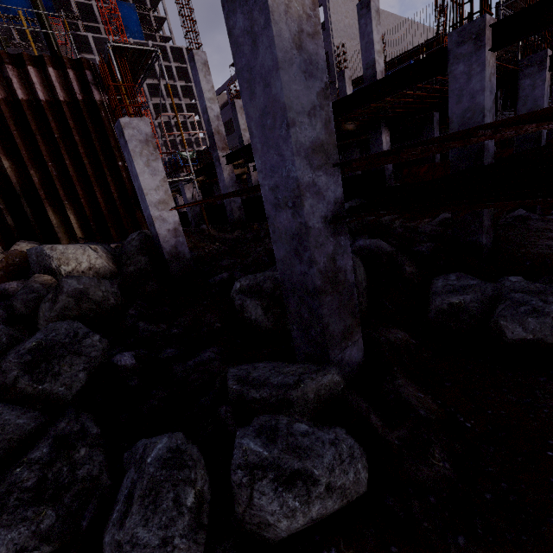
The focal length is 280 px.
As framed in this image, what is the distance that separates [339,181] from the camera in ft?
9.41

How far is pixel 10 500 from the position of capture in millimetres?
2086

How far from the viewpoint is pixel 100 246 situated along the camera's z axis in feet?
23.6

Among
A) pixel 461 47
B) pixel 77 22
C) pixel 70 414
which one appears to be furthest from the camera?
pixel 77 22

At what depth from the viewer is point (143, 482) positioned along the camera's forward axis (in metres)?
1.76

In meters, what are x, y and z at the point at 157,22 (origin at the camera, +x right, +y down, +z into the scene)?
(-29.35, -62.87, 68.31)

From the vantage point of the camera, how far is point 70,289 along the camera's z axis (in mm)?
4512

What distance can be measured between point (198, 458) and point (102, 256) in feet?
20.6

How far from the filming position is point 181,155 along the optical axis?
115ft

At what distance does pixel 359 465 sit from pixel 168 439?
1.38 metres

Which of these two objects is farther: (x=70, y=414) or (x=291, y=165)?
(x=70, y=414)

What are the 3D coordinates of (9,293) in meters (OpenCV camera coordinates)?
(-5.80, 0.37, 6.01)

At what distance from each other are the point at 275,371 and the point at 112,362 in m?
2.26

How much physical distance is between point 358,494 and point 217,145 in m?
13.3

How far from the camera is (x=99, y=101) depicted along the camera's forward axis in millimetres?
9352

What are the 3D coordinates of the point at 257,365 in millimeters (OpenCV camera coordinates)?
(-222, 1019, 3150)

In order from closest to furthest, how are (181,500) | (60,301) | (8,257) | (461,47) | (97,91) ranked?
(181,500) < (60,301) < (461,47) < (8,257) < (97,91)

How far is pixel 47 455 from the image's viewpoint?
7.80 ft

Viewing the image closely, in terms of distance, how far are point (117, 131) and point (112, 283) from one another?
3.54 m

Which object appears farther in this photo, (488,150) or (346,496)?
(488,150)

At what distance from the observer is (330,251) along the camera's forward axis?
290cm

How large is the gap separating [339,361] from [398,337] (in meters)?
1.52

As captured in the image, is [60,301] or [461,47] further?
[461,47]
